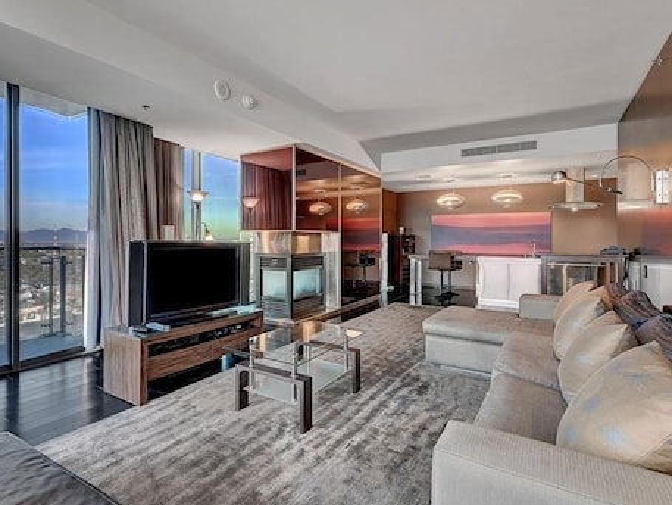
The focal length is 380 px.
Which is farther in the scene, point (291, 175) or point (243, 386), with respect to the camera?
point (291, 175)

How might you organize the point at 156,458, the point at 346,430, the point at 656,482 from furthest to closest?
the point at 346,430 → the point at 156,458 → the point at 656,482

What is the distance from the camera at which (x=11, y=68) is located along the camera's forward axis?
2.55 meters

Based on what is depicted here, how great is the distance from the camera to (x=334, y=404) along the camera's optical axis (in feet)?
9.08

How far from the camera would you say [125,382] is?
2.70 metres

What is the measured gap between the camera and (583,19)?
2.93 m

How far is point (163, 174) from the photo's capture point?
461 cm

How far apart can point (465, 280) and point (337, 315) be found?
469cm

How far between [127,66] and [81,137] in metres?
1.62

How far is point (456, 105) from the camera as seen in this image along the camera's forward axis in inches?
183

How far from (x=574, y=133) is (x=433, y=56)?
3508 mm

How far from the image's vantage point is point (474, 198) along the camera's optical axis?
9.38 metres

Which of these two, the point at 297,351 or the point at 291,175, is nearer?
the point at 297,351

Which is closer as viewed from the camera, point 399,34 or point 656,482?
point 656,482

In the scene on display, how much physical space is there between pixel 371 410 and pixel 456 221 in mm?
7555

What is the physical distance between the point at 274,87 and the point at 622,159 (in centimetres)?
414

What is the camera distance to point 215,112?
3.61 m

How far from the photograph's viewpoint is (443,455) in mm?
1230

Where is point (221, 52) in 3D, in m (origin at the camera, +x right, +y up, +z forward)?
(-1.01, 1.74, 3.13)

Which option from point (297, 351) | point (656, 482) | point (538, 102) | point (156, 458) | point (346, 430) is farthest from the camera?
point (538, 102)

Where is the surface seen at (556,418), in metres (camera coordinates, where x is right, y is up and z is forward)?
(0.96, -0.73, 1.83)

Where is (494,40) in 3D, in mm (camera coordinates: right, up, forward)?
(1256, 1715, 3154)

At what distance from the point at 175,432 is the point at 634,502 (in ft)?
7.11
